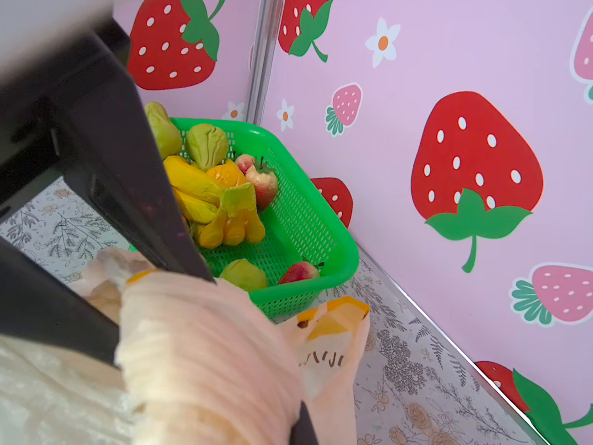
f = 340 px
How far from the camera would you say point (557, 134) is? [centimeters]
around 37.9 cm

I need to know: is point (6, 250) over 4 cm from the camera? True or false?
true

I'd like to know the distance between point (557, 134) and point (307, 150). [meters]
around 0.423 m

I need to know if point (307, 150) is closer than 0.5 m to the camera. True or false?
false

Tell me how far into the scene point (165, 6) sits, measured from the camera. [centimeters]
around 58.9 cm

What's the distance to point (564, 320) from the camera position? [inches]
around 15.7 in

